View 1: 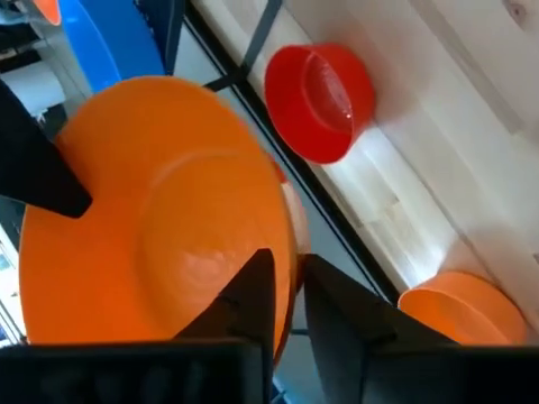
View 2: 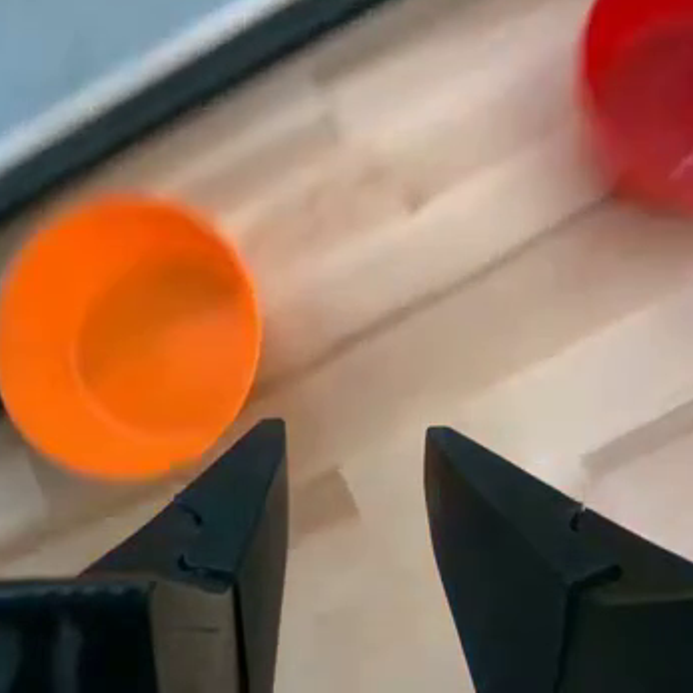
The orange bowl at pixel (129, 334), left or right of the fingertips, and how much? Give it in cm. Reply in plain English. About 10.1 centimeters left, I think.
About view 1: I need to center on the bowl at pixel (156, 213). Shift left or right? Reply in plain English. Left, no doubt.
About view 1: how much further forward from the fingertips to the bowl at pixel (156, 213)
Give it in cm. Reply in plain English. Around 4.8 centimeters forward.
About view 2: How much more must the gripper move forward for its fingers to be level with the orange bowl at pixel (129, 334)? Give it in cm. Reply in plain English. 21.5 centimeters from the fingertips.
